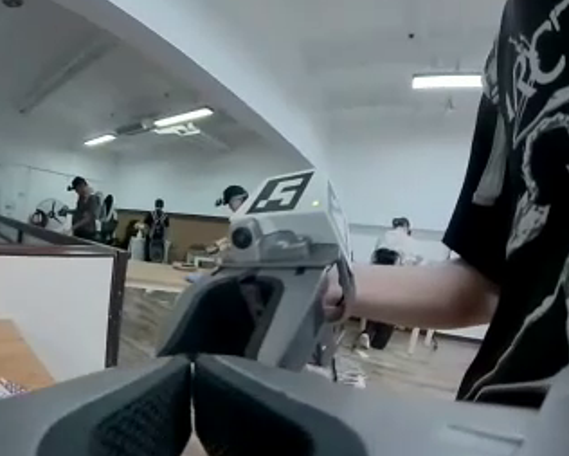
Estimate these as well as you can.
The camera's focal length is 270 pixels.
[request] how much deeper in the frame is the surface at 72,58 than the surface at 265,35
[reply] 0.39 m
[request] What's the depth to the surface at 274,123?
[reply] 2.59 m
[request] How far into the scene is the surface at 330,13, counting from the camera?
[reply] 2.44 m
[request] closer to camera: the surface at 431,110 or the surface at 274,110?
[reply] The surface at 274,110
